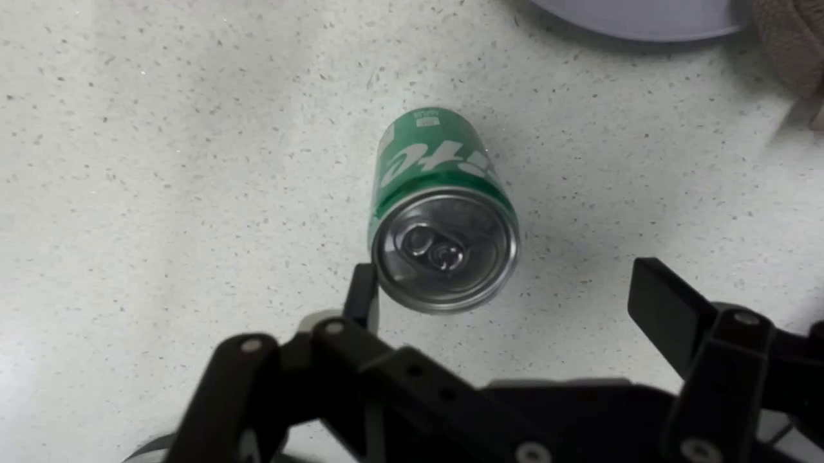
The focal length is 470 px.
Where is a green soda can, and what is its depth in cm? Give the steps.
Position in the image: (445, 206)
Opposite edges: (367, 237), (501, 187)
Apparent span = √((501 - 367)² + (237 - 187)²) = 143 px
True span ≈ 5.0 cm
Depth = focal length × true span / apparent span = 470 × 5.0 / 143 = 16.4 cm
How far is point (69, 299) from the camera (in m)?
0.289
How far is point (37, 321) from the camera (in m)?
0.296
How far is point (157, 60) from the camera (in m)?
0.227
